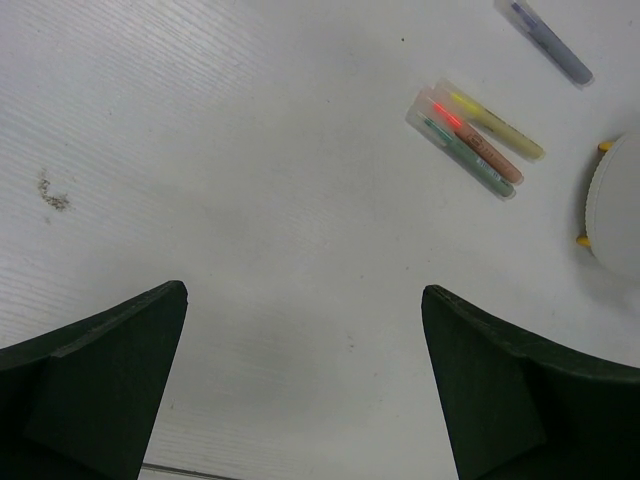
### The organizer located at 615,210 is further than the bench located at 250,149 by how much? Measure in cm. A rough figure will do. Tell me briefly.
8 centimetres, approximately.

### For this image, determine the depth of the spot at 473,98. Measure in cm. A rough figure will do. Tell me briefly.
Around 30 centimetres.

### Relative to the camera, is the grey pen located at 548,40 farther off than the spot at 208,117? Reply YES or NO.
YES

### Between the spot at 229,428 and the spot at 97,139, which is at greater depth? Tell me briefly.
The spot at 229,428, I'd say.

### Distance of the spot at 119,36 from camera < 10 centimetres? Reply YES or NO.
NO

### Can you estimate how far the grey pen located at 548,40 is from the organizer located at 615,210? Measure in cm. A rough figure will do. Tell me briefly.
Around 15 centimetres.

